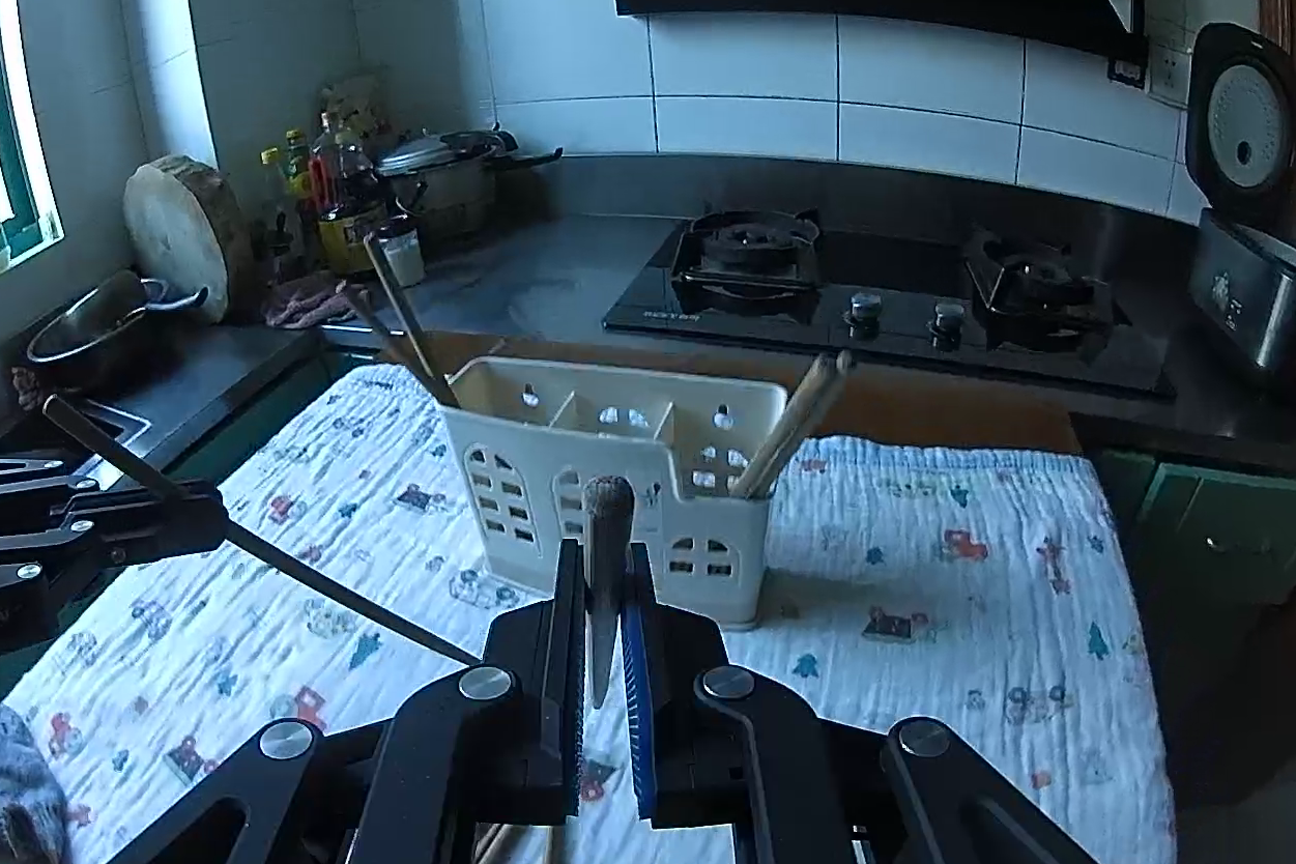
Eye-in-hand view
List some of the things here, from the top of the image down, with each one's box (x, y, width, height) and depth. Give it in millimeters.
- pressure cooker: [377, 131, 187, 110], 1065 mm
- round wooden cutting board: [123, 154, 133, 168], 826 mm
- black gas stove: [604, 211, 568, 186], 720 mm
- frying pan: [26, 270, 181, 122], 756 mm
- white plastic basket: [444, 357, 343, 270], 341 mm

